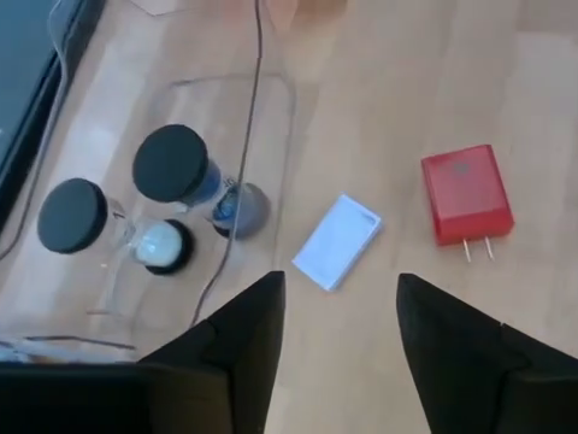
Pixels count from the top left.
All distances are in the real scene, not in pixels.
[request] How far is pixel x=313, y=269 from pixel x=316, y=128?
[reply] approximately 0.119 m
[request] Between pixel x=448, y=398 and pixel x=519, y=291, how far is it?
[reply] approximately 0.200 m
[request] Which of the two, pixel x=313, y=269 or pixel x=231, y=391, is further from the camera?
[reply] pixel x=313, y=269
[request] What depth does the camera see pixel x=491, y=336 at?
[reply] approximately 0.066 m
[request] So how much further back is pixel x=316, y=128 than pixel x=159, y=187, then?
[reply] approximately 0.097 m
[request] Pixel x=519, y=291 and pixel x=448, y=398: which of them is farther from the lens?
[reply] pixel x=519, y=291
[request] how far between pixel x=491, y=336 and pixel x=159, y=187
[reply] approximately 0.192 m
